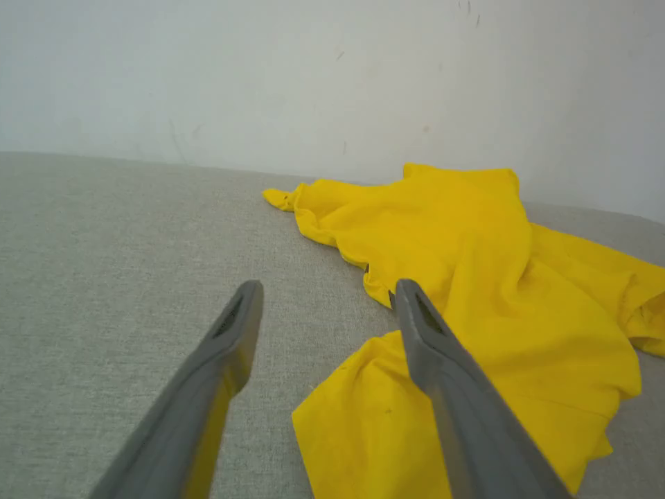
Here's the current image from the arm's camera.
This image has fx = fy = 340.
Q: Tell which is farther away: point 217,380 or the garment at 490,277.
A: garment at 490,277
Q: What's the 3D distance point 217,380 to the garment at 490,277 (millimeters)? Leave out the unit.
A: 225
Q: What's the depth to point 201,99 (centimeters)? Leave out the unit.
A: 49.5
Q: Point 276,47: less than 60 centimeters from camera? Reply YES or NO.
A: YES
